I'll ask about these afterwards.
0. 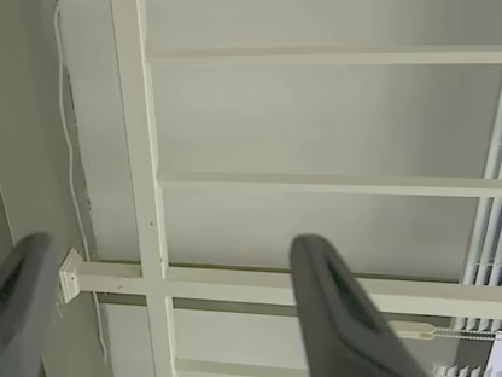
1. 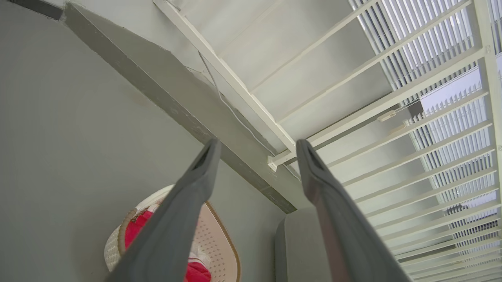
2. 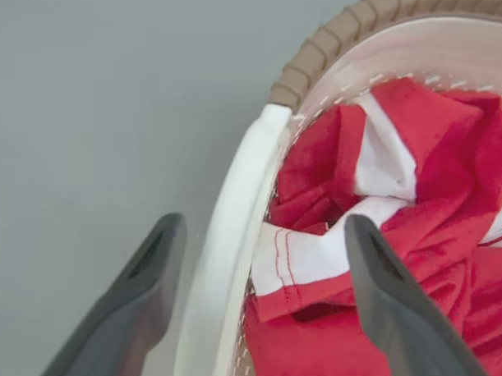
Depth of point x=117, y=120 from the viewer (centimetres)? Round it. 23
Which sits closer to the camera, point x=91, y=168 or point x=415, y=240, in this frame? point x=415, y=240
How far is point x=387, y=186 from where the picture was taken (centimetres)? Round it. 16
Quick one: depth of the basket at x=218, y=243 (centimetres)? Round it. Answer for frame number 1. 50
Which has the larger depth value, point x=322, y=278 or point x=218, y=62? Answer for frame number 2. point x=218, y=62
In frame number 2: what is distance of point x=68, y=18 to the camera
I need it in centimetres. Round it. 24
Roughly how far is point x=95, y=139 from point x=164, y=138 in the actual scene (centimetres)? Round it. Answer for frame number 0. 13
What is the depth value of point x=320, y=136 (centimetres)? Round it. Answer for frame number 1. 92
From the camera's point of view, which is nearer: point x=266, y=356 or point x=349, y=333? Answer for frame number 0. point x=349, y=333
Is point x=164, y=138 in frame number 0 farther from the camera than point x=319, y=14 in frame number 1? yes
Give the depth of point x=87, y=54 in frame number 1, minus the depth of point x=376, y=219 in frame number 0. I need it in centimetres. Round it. -54
